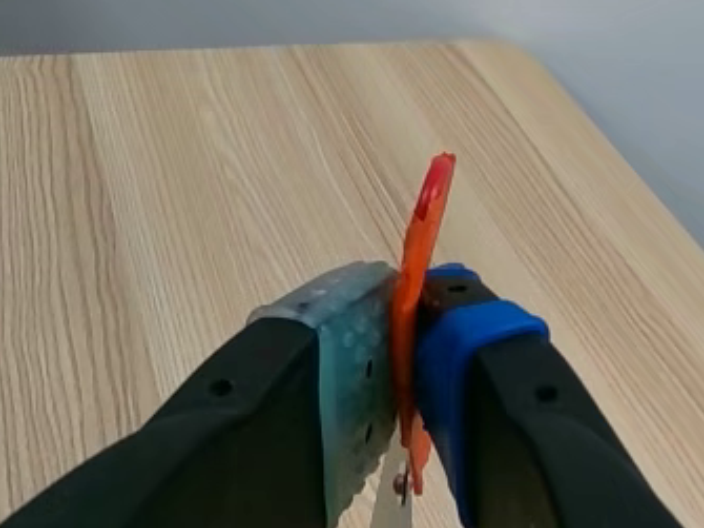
Prompt: Depth order question: does the spot at (x=206, y=343) come after the spot at (x=562, y=238) going away from the camera? (Y/N)
Response: N

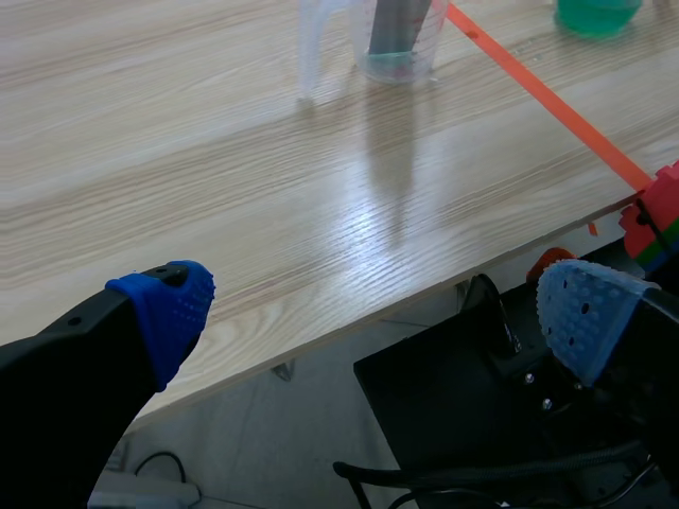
Prompt: Depth order question: does the spot at (x=151, y=193) come after the spot at (x=277, y=290) going away from the camera? (Y/N)
Response: Y

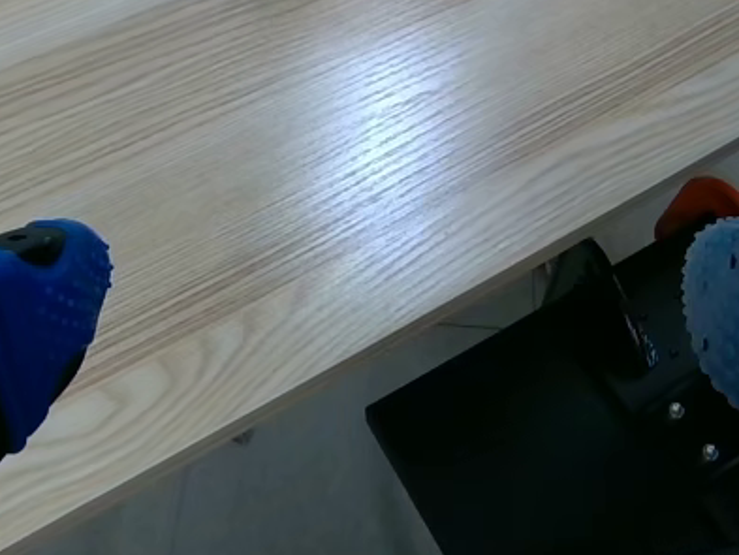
Prompt: Depth order question: does the spot at (x=685, y=221) come after the spot at (x=542, y=241) going away from the camera? (Y/N)
Response: Y

